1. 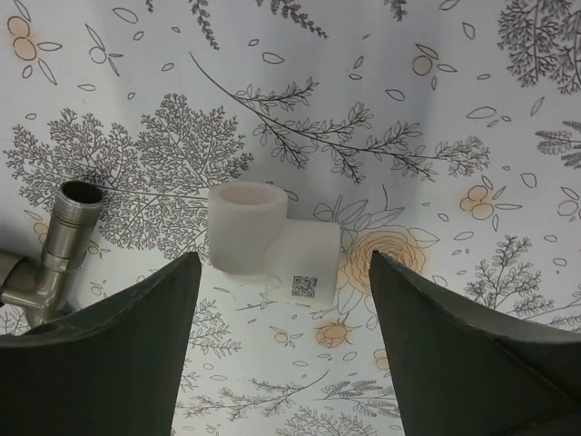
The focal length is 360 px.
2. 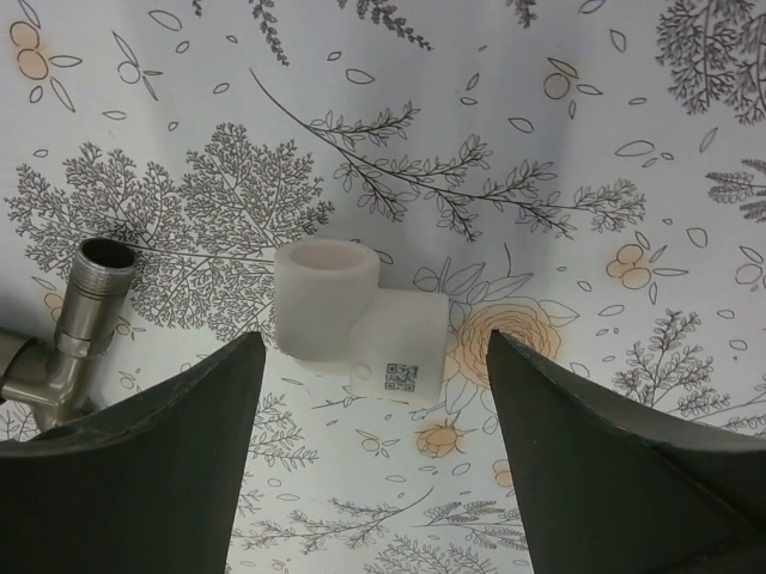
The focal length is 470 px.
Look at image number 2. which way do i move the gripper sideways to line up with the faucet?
left
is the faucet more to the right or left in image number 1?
left
